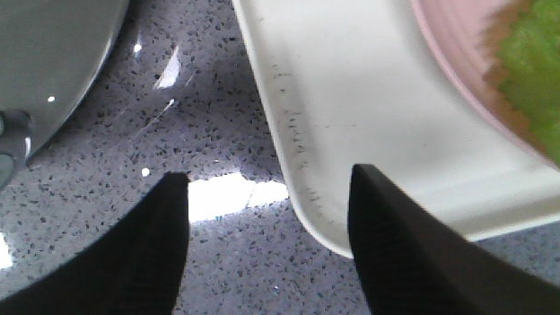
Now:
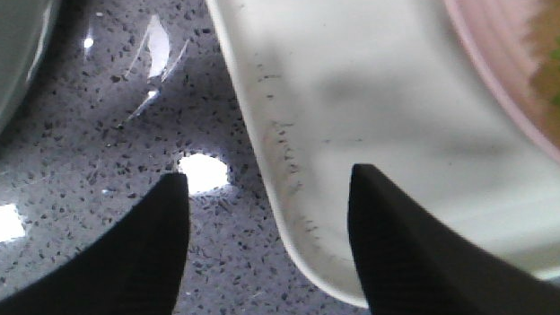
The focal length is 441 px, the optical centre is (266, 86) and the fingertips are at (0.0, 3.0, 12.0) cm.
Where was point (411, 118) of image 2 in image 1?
[393, 107]
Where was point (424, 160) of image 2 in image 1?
[403, 141]
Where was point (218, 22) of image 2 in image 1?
[244, 31]
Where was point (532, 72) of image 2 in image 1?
[484, 70]
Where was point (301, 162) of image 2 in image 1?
[307, 143]
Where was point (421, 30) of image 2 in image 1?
[400, 37]
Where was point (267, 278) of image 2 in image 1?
[278, 243]
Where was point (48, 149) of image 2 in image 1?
[98, 134]
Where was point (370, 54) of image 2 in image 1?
[360, 56]
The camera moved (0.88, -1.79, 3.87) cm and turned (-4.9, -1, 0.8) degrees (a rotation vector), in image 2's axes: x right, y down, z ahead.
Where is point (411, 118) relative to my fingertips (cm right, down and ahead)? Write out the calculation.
Match in image 1: (393, 107)
Lens distortion: small
With the camera's turn undone = (393, 107) rotated by (4.9, 1, -0.8) degrees = (401, 67)
Shift in y = 67 − 118 = -51 px
Pixels from centre = 67 − 86 = -19 px
Depth = (focal length × move down − pixels from centre × move ahead) ÷ shift = (441 × (-1.79) − (-19) × 3.87) ÷ (-51) = (-789.39 − (-73.53)) ÷ (-51) = -715.86 ÷ (-51) = 14.0 cm
Right of the camera = (x − centre x) × depth ÷ focal length = (411 − 266) × 14.0 ÷ 441 = 4.6 cm
Down from the camera = (y − centre y) × depth ÷ focal length = (118 − 86) × 14.0 ÷ 441 = 1.0 cm
From the fingertips = (right, down, depth) − fingertips = (4.6, 1.0, 14.0) − (0.0, 3.0, 12.0) = (4.6, -2.0, 2.0) cm
Would closing now pinch that exact spot? no
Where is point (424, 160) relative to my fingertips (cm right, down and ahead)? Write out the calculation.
Match in image 1: (403, 141)
Lens distortion: small
With the camera's turn undone = (403, 141) rotated by (4.9, 1, -0.8) degrees = (411, 101)
Shift in y = 101 − 160 = -59 px
Pixels from centre = 101 − 86 = 15 px
Depth = (focal length × move down − pixels from centre × move ahead) ÷ shift = (441 × (-1.79) − 15 × 3.87) ÷ (-59) = (-789.39 − 58.05) ÷ (-59) = -847.44 ÷ (-59) = 14.4 cm
Right of the camera = (x − centre x) × depth ÷ focal length = (424 − 266) × 14.4 ÷ 441 = 5.2 cm
Down from the camera = (y − centre y) × depth ÷ focal length = (160 − 86) × 14.4 ÷ 441 = 2.4 cm
From the fingertips = (right, down, depth) − fingertips = (5.2, 2.4, 14.4) − (0.0, 3.0, 12.0) = (5.2, -0.6, 2.4) cm
Would closing now pinch that exact spot? no
